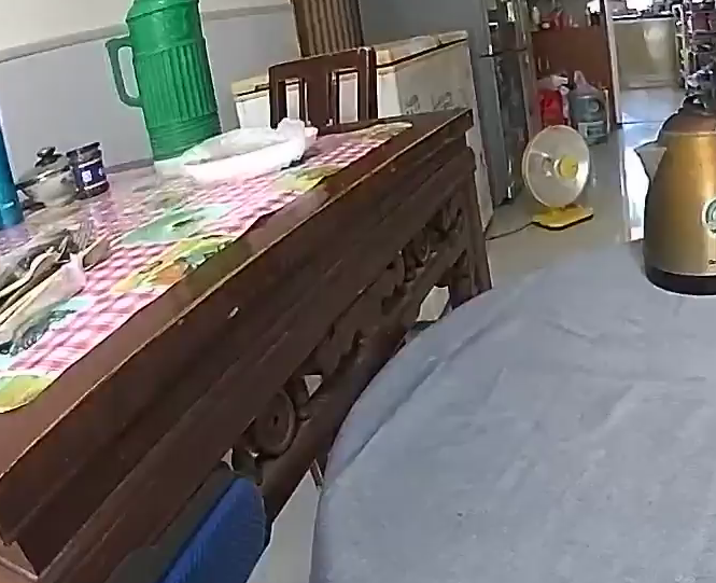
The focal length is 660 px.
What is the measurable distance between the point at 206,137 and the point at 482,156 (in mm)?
2008

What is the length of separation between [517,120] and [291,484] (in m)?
3.168

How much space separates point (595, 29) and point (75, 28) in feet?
12.498

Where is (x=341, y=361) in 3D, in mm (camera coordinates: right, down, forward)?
(-18, 74, 709)

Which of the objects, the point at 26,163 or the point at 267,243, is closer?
the point at 267,243

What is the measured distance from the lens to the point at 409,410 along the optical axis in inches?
25.69

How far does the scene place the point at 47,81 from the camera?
147.3 centimetres

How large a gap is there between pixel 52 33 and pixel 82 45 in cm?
11.3

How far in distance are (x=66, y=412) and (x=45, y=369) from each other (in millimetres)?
81

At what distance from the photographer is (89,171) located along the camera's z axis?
1089 mm

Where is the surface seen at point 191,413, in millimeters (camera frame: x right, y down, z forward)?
(-125, 87, 470)

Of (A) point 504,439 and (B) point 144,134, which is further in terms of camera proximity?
(B) point 144,134

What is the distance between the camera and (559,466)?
51.8 cm

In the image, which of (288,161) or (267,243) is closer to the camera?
(267,243)

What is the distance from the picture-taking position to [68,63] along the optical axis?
60.15 inches

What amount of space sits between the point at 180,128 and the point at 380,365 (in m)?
0.545

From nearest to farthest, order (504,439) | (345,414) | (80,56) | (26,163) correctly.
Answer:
(504,439)
(345,414)
(26,163)
(80,56)

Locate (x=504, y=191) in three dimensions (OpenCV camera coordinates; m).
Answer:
(0.707, -0.492, 3.153)

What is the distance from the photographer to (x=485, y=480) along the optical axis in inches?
20.77

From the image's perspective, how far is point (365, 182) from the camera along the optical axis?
738 mm

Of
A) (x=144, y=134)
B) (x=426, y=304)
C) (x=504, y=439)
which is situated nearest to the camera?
(x=504, y=439)

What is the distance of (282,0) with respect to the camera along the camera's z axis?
2505 mm

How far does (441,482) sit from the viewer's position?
54.1cm
